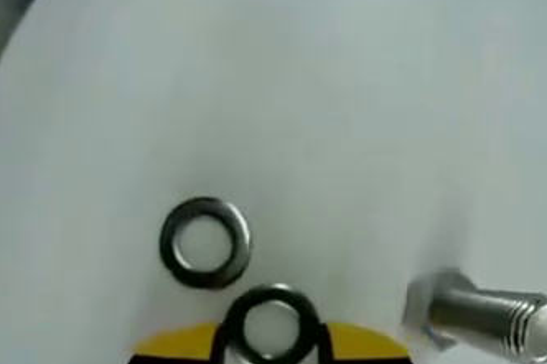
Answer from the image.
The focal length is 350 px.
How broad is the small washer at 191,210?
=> Something like 3.5 centimeters.
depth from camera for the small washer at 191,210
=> Somewhere near 13.1 centimeters.
